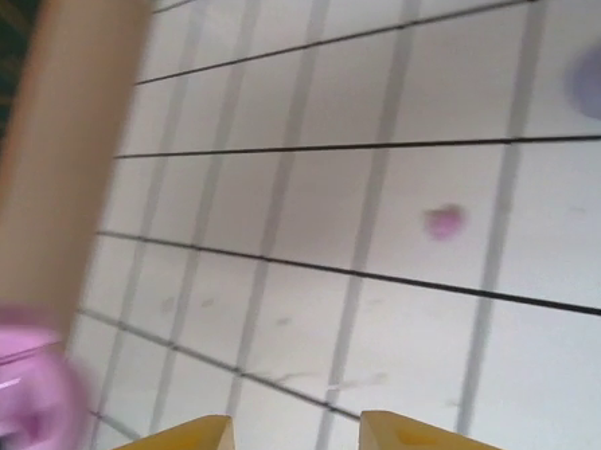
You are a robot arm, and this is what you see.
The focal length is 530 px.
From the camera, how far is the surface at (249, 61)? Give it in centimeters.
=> Approximately 54.8 centimeters.
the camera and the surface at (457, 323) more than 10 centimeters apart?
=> yes
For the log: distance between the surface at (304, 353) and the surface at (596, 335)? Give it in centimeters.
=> Best guess: 20.5 centimeters.
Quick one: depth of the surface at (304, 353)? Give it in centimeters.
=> I'd say 41.3 centimeters.
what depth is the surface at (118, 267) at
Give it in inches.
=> 24.3 inches from the camera.
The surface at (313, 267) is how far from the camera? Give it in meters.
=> It's roughly 0.430 meters from the lens.
